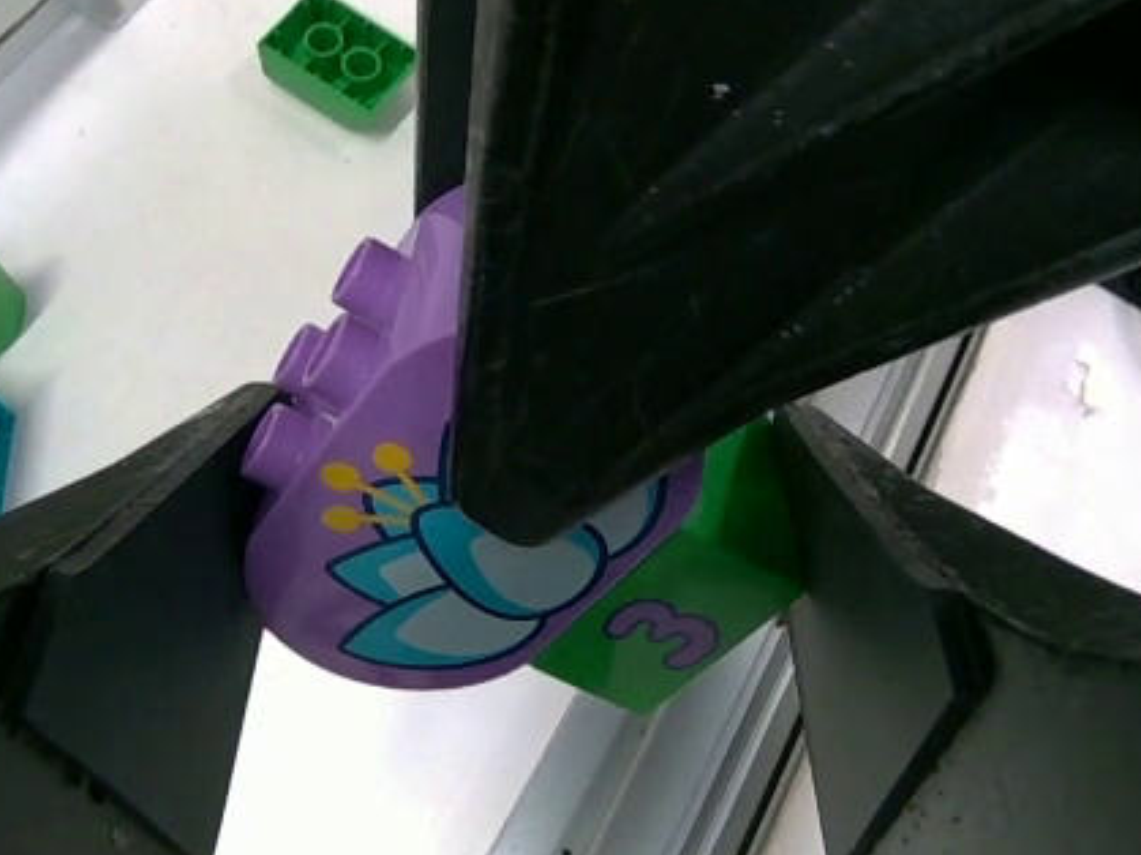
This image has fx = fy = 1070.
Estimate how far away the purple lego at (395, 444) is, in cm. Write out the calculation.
True size ≈ 4.7 cm
Opposite edges: (297, 333), (560, 632)
Size in pixels = √((560 - 297)² + (632 - 333)²) = 398 px
Distance from the camera = focal length × true size / size in pixels = 1070 × 4.7 / 398 = 12.6 cm
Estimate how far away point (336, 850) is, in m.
0.291
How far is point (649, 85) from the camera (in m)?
0.072
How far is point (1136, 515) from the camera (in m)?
0.358
